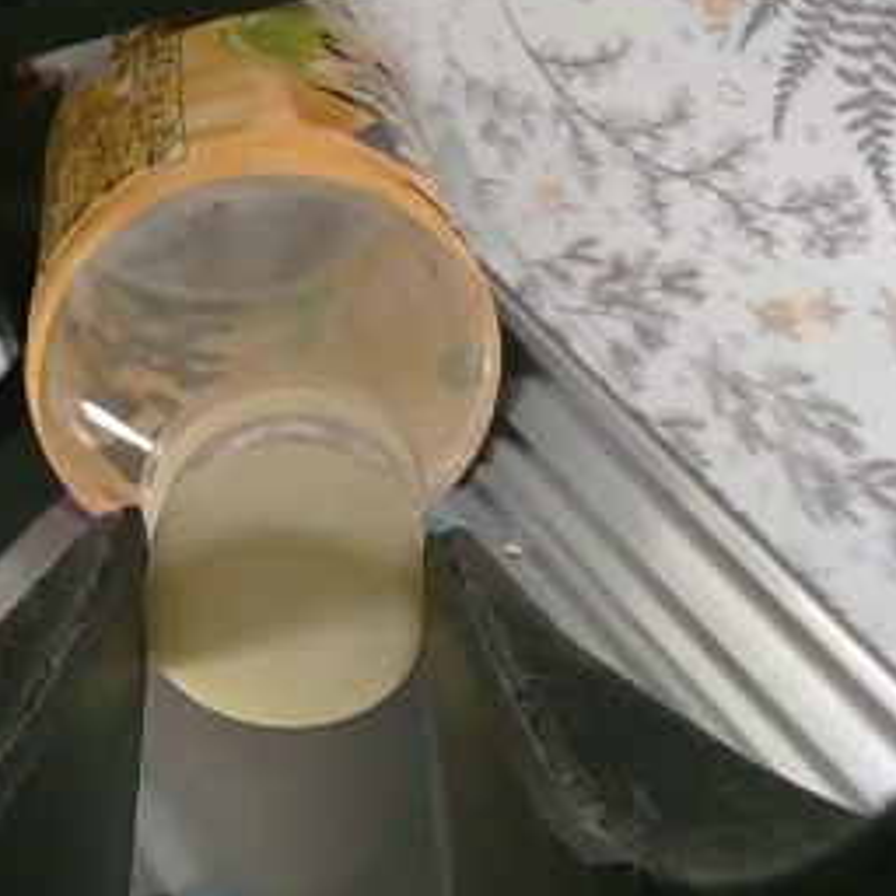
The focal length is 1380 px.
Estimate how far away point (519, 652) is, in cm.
10.3
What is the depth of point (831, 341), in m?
0.392
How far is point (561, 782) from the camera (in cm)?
7.9
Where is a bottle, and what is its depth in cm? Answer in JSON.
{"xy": [264, 337], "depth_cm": 16.6}
